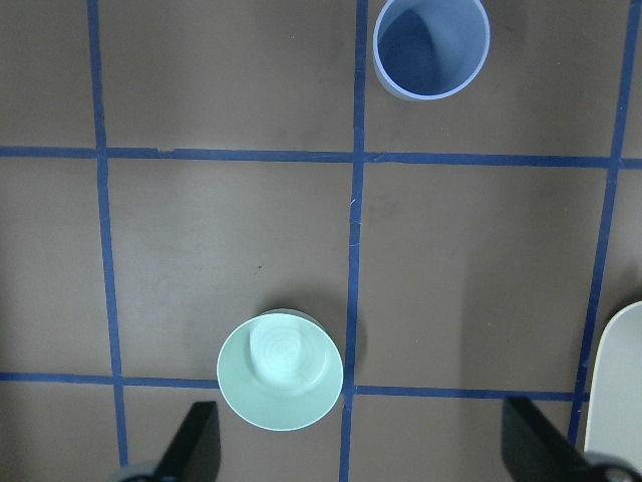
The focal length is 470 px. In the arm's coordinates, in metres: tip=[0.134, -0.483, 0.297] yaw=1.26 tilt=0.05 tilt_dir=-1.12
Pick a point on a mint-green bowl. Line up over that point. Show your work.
Mint-green bowl: at (279, 367)
Spot straight below the gripper: (346, 255)
Error right in the picture ~ -0.071 m
Error up in the picture ~ -0.117 m
Picture right, in the arm's axes = (cos(yaw), sin(yaw)) = (cos(1.26), sin(1.26)) = (0.306, 0.952)
Picture up, in the arm's axes = (-sin(yaw), cos(yaw)) = (-0.952, 0.306)
Move = error right * picture right + error up * picture up = -0.071 * (0.306, 0.952) + (-0.117) * (-0.952, 0.306) = (0.090, -0.103) m
Target = tip + move = (0.134, -0.483) + (0.090, -0.103) = (0.224, -0.586) m
Distance to move = sqrt(0.090**2 + (-0.103)**2) = 0.137 m
Lined up before moving (within 0.02 m)? 0.137 >= 0.02, so no
